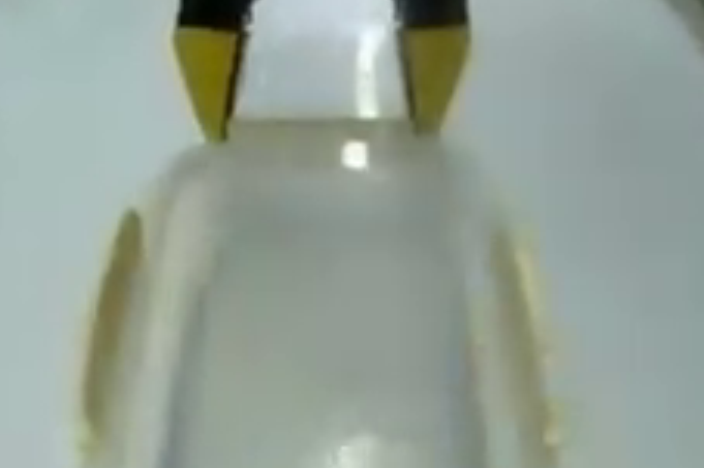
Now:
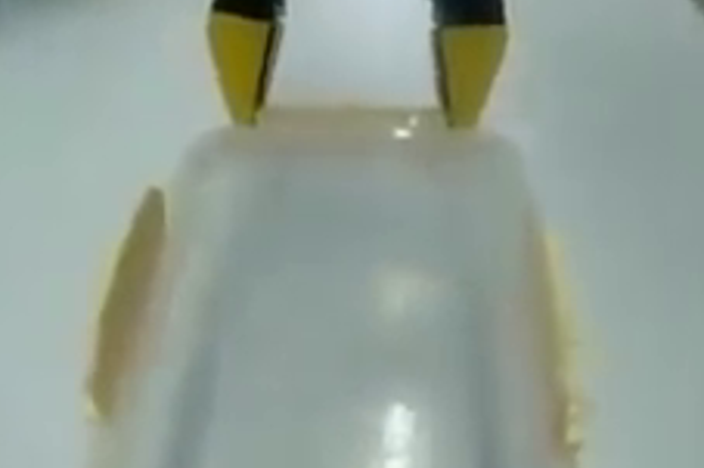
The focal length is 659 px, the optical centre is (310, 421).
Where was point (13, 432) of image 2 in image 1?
[126, 103]
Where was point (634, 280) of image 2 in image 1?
[505, 37]
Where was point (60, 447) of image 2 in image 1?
[159, 104]
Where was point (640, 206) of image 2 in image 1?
[513, 11]
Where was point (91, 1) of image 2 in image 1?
out of view
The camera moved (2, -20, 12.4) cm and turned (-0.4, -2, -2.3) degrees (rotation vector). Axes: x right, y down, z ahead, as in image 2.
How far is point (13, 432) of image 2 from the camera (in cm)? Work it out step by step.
Same point in image 1: (126, 103)
Lens distortion: too large to triangulate
Depth by eye: about 22.7 cm
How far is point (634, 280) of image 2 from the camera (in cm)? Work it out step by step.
Same point in image 1: (505, 37)
Lens distortion: too large to triangulate
Depth by eye: about 25.0 cm
